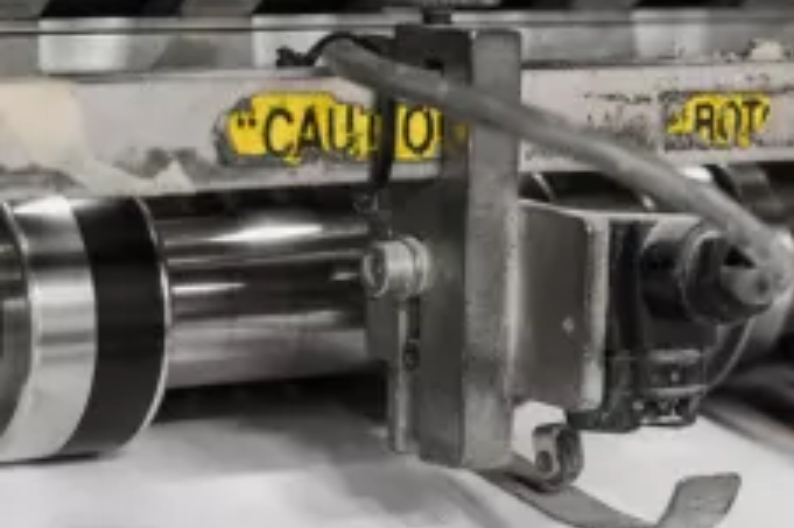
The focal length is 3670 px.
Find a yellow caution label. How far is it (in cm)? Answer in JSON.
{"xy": [323, 131], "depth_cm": 113.2}
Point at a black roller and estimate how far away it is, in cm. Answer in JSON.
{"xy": [124, 323], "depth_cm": 113.4}
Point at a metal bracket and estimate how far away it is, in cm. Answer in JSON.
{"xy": [617, 522], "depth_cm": 113.4}
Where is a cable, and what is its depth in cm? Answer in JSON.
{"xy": [575, 148], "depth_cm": 100.9}
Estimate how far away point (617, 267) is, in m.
1.09
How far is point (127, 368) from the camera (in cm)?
113.8
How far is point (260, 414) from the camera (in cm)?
121.9
